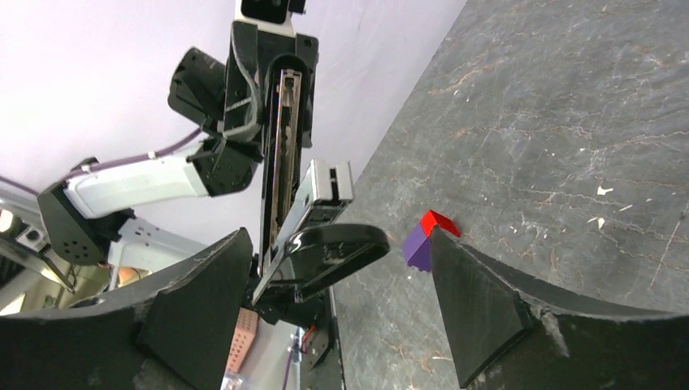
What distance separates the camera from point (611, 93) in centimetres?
28.0

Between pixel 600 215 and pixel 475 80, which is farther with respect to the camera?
pixel 475 80

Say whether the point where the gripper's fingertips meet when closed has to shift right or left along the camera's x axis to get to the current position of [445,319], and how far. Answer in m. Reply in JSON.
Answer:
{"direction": "right", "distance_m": 0.038}

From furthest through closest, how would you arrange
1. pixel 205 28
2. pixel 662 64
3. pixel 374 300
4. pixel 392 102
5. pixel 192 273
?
pixel 392 102 > pixel 205 28 > pixel 374 300 > pixel 662 64 > pixel 192 273

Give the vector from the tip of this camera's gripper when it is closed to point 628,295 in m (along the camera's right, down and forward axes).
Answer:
(0.173, 0.043, 0.059)

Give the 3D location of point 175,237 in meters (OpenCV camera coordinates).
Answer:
(-0.256, 0.064, 0.536)

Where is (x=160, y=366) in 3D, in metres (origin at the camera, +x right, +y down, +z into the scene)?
(-0.039, 0.036, 0.074)

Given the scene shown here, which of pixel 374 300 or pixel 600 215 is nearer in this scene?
pixel 600 215

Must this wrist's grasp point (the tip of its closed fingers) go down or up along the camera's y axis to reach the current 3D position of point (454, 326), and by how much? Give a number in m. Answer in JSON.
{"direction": "down", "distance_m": 0.026}

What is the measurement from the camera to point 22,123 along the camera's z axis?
72.2 cm

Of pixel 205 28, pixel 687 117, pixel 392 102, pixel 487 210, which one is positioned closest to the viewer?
pixel 687 117

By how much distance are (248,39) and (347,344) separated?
399 millimetres

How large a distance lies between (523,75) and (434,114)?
0.576ft

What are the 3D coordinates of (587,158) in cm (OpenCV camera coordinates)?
(19.2, -3.0, 27.4)

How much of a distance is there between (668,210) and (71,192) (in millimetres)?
576

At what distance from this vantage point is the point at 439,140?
507 mm

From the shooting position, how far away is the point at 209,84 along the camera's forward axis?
366 millimetres

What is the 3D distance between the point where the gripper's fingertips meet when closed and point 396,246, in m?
0.347

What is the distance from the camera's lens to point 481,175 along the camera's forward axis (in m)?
0.385

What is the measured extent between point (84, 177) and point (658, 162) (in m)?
0.571

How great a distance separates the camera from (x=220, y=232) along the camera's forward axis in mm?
874

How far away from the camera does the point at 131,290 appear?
8.3 centimetres

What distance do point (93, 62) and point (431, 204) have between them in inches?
27.87

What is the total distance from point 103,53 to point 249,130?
62.4 centimetres

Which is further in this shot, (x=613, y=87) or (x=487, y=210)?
(x=487, y=210)

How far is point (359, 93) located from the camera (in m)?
0.766

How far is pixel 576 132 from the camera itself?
0.968 feet
